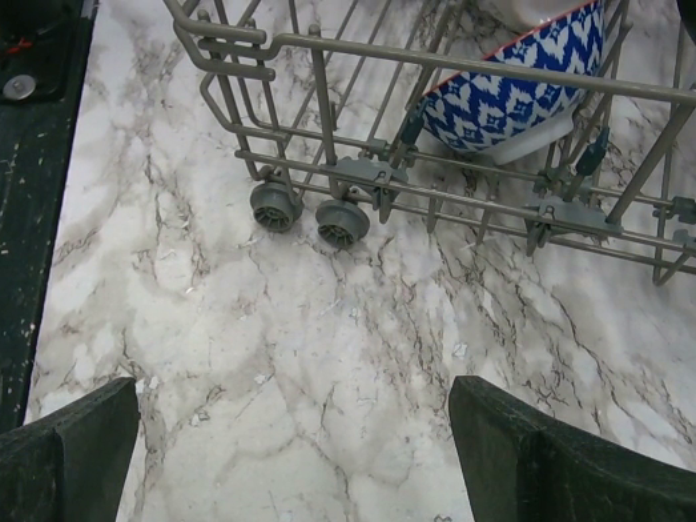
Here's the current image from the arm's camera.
Q: How far ahead along the tool axis is the bowl at (477, 112) from the TCP? Measure in mm. Roughly is fine. Digits only.
A: 184
Q: Please say whether the bowl at (477, 112) lies to the right of the robot's hand.
A: yes
